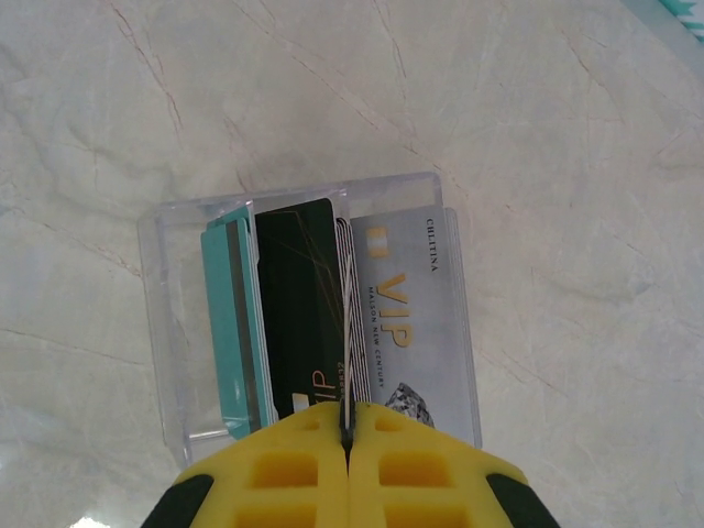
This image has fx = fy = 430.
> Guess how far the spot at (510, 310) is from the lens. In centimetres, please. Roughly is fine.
23 centimetres, roughly.
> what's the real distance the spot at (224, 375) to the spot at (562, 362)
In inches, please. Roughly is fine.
My estimate is 7 inches.
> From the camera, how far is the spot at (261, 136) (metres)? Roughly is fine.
That's 0.20 metres.
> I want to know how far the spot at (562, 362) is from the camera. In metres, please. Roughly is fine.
It's about 0.23 metres away.
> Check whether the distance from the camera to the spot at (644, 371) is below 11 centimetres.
No
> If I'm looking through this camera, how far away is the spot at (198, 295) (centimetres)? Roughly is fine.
Estimated at 20 centimetres.
